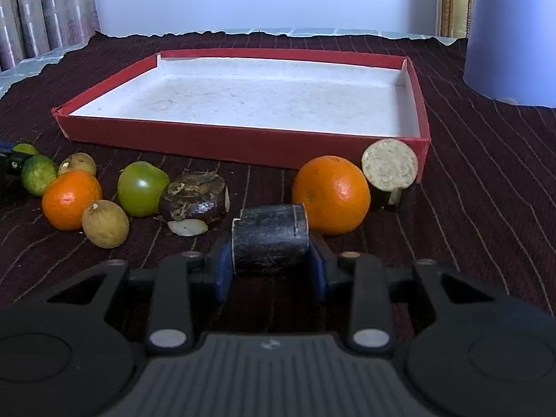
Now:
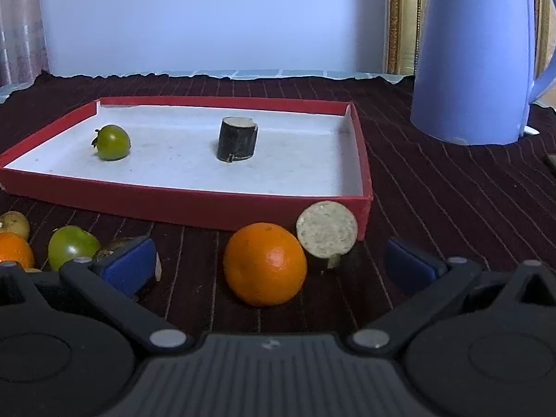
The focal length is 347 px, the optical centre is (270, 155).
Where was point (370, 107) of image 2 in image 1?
[424, 65]
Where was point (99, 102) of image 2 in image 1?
[159, 55]
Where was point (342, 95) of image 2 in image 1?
[398, 53]
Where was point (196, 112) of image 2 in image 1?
[256, 63]
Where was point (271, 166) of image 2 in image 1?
[331, 112]
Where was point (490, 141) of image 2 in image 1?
[539, 103]
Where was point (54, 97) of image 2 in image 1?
[109, 55]
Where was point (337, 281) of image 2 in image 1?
[396, 217]
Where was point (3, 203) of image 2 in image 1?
[68, 148]
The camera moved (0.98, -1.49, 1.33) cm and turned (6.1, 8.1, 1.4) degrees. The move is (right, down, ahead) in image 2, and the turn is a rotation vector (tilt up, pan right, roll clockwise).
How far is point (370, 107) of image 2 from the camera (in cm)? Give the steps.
In image 1: (424, 65)
Lens distortion: too large to triangulate
Depth by eye ~ 46.2 cm
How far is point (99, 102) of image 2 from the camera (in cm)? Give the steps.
In image 1: (159, 55)
Lens distortion: too large to triangulate
Depth by eye ~ 39.8 cm
